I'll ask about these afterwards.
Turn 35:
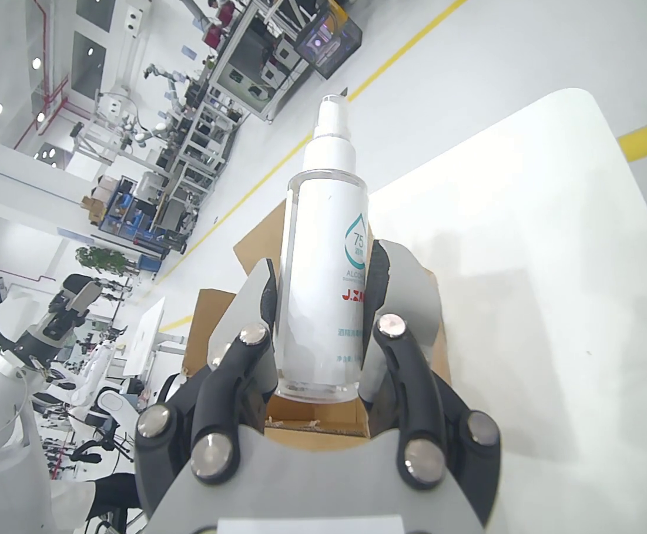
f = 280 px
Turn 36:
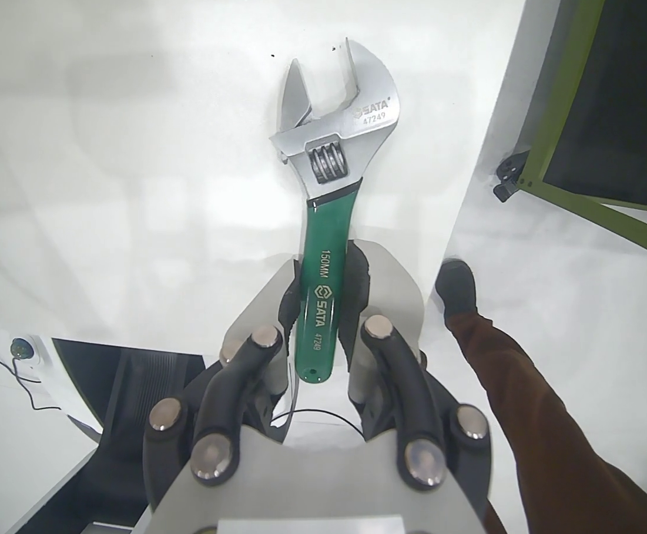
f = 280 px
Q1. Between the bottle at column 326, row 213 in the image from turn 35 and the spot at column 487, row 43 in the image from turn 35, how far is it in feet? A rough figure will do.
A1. Best guess: 6 ft.

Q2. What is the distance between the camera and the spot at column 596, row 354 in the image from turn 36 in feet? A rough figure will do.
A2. That's 3 ft.

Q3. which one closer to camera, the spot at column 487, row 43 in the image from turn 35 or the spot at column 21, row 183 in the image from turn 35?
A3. That's the spot at column 487, row 43 in the image from turn 35.

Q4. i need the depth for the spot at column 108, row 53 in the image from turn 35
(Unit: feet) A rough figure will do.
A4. Its depth is about 17 ft.

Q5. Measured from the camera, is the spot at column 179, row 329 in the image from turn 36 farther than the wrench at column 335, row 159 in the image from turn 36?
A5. Yes.

